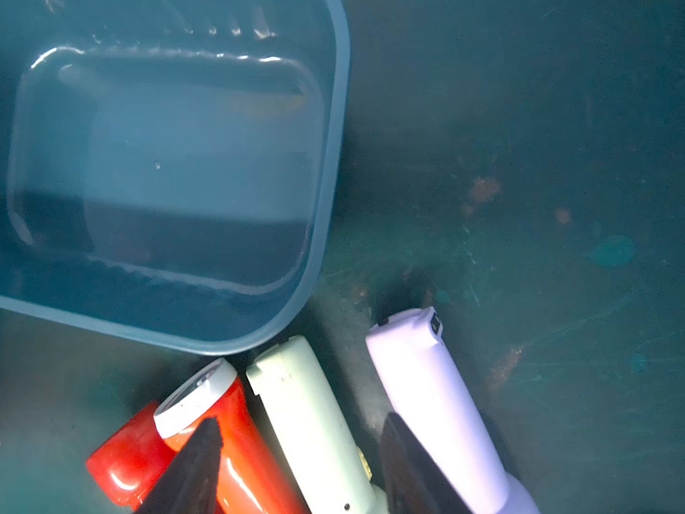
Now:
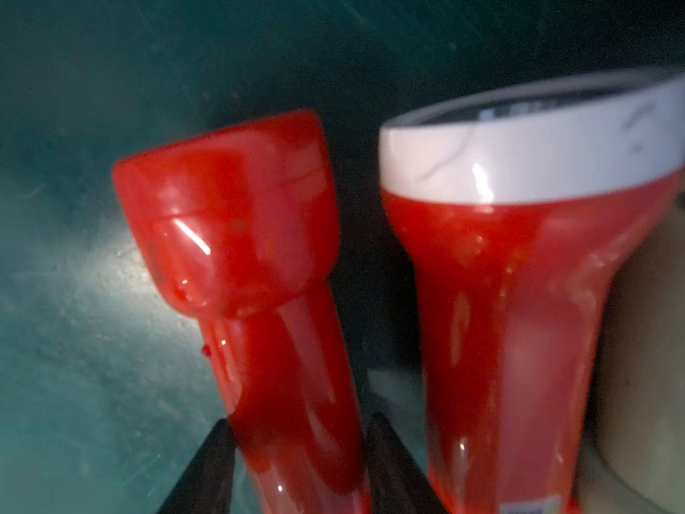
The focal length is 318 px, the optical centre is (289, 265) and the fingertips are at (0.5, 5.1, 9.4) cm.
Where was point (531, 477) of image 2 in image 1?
out of view
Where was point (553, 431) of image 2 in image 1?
[260, 505]
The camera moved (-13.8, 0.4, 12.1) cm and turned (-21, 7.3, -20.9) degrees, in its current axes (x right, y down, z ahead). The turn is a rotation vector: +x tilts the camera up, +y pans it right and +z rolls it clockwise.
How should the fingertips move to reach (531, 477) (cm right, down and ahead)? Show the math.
In image 1: out of view, so can't triangulate
Depth ≈ 7.9 cm
Right of the camera ≈ 6.1 cm
Down from the camera ≈ 4.9 cm
Offset = (right, down, depth) - fingertips = (6.1, 4.9, 7.9) - (0.5, 5.1, 9.4) = (5.6, -0.2, -1.5) cm
If I closed now, would that point be between the fingertips? no
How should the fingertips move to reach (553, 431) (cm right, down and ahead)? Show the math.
In image 1: (260, 505)
Lens distortion: small
Without the rotation = (260, 505) rotated by (21, -7.3, 20.9) degrees = (173, 335)
Parallax in x = 173 - 553 = -380 px
Pixels from centre = 173 - 289 = -116 px
Depth = (focal length · move right - pixels from centre · move ahead) / parallax = (318 · (-13.8) - (-116) · 12.1) / (-380) = (-4388.4 - (-1403.6)) / (-380) = -2984.8 / (-380) = 7.9 cm
Right of the camera ≈ 6.5 cm
Down from the camera ≈ 3.9 cm
Offset = (right, down, depth) - fingertips = (6.5, 3.9, 7.9) - (0.5, 5.1, 9.4) = (6.0, -1.2, -1.5) cm
If I closed now, would that point be between the fingertips? no
